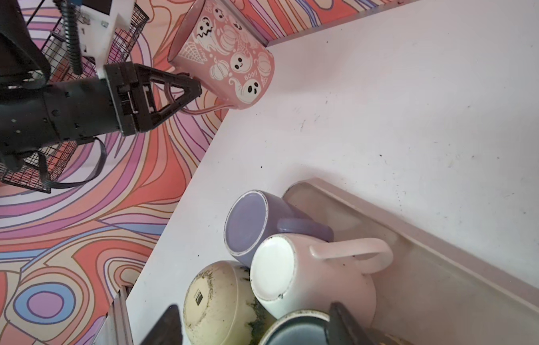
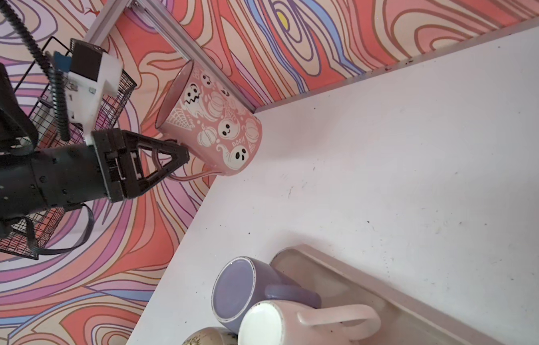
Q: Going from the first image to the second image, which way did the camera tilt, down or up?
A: up
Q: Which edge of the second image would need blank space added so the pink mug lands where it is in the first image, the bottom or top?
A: bottom
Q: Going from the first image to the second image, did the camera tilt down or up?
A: up
